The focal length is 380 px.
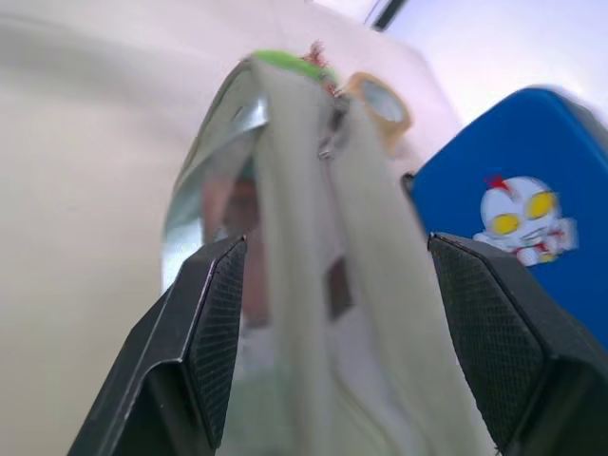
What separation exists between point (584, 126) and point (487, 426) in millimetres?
341

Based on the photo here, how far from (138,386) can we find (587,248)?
35.7 cm

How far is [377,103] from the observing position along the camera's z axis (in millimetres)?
479

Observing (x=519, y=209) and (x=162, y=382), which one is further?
(x=519, y=209)

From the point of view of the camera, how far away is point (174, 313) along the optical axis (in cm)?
6.5

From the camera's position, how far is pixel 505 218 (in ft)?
1.170

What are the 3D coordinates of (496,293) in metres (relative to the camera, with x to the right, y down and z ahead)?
(0.036, 0.012, 0.070)

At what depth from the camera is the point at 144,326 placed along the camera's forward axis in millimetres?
65

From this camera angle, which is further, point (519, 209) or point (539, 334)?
point (519, 209)

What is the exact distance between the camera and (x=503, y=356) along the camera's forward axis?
0.220ft

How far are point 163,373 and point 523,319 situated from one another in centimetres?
5.9

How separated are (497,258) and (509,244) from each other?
1.040 ft

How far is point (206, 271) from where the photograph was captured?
7.4cm

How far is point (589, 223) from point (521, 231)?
0.053 metres

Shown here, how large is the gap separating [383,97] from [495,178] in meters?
0.187

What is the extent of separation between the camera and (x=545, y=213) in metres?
0.328

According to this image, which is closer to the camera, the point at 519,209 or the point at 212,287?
the point at 212,287

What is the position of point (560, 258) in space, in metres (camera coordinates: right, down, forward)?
(0.222, 0.026, 0.317)

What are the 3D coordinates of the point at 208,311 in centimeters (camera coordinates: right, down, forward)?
(-1.7, 1.5, 6.8)

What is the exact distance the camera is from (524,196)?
0.343 meters

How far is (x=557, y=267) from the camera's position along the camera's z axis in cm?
32.0
